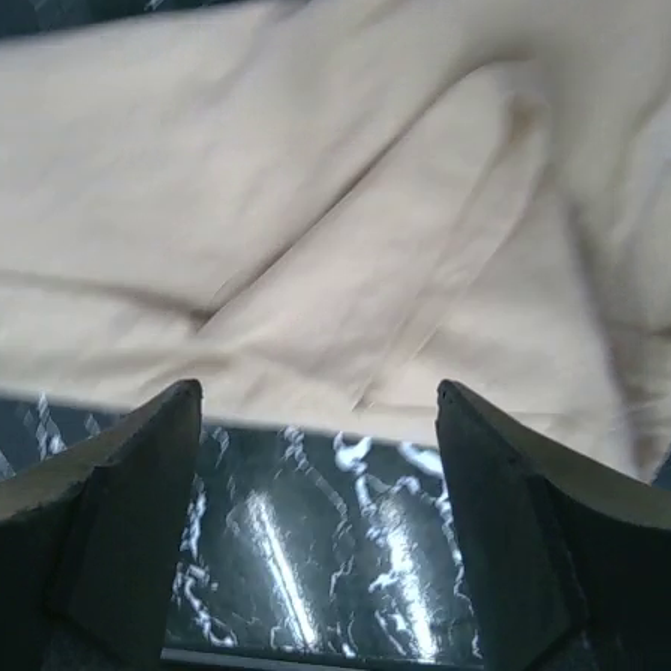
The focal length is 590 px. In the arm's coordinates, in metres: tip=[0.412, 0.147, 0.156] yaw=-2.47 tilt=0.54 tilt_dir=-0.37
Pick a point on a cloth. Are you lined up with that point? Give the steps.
Cloth: pixel (87, 214)
Going straight down, the gripper lands at: (404, 249)
Offset right in the picture ≈ -0.177 m
Offset up in the picture ≈ 0.002 m
Picture right, in the arm's axes = (cos(yaw), sin(yaw)) = (cos(-2.47), sin(-2.47)) = (-0.783, -0.622)
Picture up, in the arm's axes = (-sin(yaw), cos(yaw)) = (0.622, -0.783)
Move = offset right × picture right + offset up × picture up = -0.177 × (-0.783, -0.622) + 0.002 × (0.622, -0.783) = (0.140, 0.109) m
Target = tip + move = (0.412, 0.147) + (0.140, 0.109) = (0.552, 0.256) m
Distance to move = √(0.140² + 0.109²) = 0.177 m
Lined up (within 0.02 m)? 0.177 ≥ 0.02, so no
